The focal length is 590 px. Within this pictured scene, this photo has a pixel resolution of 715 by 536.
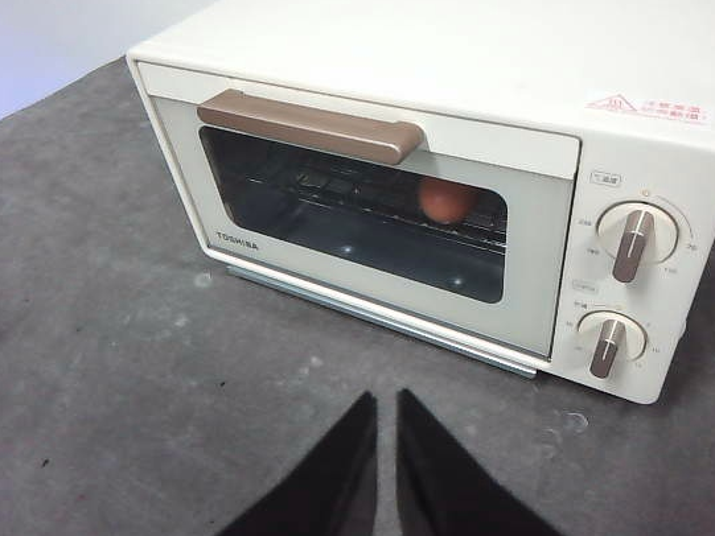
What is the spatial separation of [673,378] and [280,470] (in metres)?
0.268

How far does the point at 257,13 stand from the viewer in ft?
1.371

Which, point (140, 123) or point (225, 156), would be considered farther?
point (140, 123)

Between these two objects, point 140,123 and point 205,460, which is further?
point 140,123

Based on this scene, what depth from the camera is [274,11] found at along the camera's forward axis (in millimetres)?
417

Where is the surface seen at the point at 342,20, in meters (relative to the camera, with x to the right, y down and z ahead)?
(-0.009, -0.163, 0.392)

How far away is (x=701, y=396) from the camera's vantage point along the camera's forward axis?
38.3 centimetres

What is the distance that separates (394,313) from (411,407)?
12.66 inches

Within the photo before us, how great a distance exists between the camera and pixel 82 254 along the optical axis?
0.575 m

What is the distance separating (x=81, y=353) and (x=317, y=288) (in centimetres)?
19.3

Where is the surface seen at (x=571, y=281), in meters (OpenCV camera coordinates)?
(0.117, 0.008, 0.322)

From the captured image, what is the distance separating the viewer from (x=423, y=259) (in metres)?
0.483

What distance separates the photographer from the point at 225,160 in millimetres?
451

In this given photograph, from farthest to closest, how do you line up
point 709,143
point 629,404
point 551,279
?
point 629,404, point 551,279, point 709,143

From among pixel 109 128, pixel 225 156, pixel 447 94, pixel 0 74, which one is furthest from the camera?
pixel 0 74

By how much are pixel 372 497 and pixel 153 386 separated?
37.6cm

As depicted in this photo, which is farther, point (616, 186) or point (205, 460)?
point (205, 460)

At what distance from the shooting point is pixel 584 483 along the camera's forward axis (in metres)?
0.350

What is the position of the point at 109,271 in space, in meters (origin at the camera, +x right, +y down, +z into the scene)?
(-0.224, 0.003, 0.552)

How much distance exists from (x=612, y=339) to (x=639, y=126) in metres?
0.116

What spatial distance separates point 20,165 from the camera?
0.715 m

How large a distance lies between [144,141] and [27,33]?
0.558 m

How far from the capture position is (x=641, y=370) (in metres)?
0.337
